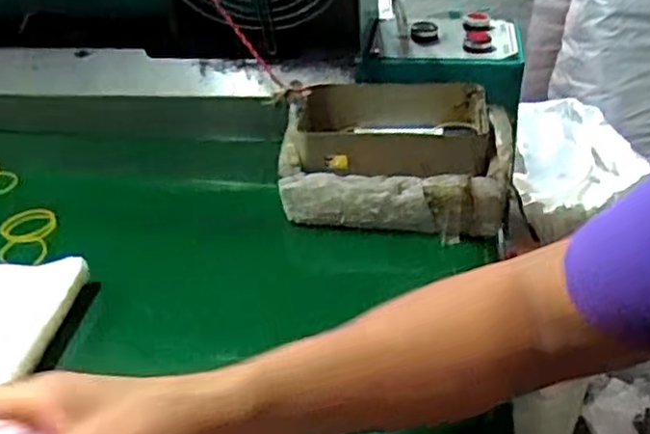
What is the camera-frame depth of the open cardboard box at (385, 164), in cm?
64.1
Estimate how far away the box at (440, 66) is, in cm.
71.8
